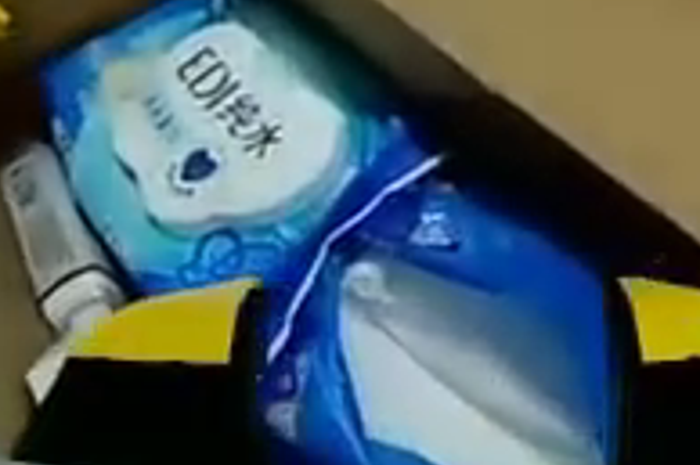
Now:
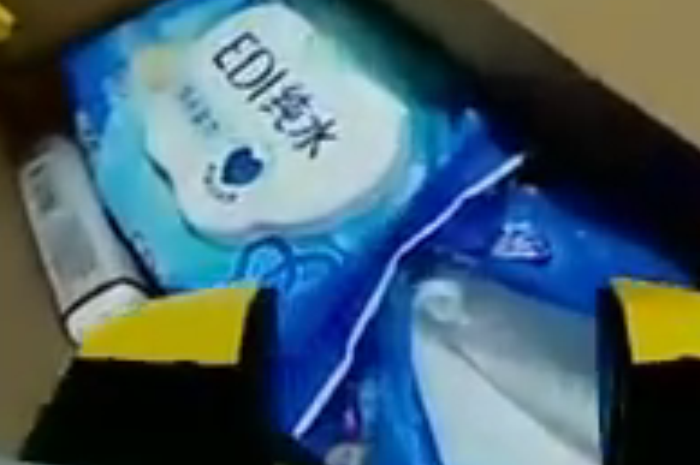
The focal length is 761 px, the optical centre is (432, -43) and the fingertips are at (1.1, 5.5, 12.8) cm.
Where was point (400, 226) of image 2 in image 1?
[333, 217]
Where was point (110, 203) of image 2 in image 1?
[82, 199]
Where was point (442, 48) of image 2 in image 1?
[374, 64]
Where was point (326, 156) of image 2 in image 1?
[272, 157]
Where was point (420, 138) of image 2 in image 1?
[353, 142]
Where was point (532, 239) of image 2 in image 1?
[445, 228]
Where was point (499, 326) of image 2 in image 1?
[416, 303]
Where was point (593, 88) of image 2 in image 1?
[500, 104]
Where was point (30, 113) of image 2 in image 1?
[11, 120]
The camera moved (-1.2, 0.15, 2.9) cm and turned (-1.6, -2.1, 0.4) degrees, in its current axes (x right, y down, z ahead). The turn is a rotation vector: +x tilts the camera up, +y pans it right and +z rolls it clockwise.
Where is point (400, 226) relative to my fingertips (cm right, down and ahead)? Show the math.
In image 1: (333, 217)
Lens distortion: too large to triangulate
Depth ≈ 18.2 cm
Right of the camera ≈ -0.8 cm
Down from the camera ≈ 6.7 cm
From the fingertips = (right, down, depth) - fingertips = (-0.8, 6.7, 18.2) - (1.1, 5.5, 12.8) = (-1.9, 1.2, 5.4) cm
Would the fingertips close on that exact spot? no
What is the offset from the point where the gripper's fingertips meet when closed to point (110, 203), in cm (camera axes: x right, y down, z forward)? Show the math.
In image 1: (82, 199)
Lens distortion: too large to triangulate
Depth ≈ 23.0 cm
Right of the camera ≈ -10.8 cm
Down from the camera ≈ 8.3 cm
From the fingertips = (right, down, depth) - fingertips = (-10.8, 8.3, 23.0) - (1.1, 5.5, 12.8) = (-11.9, 2.8, 10.2) cm
Would the fingertips close on that exact spot? no
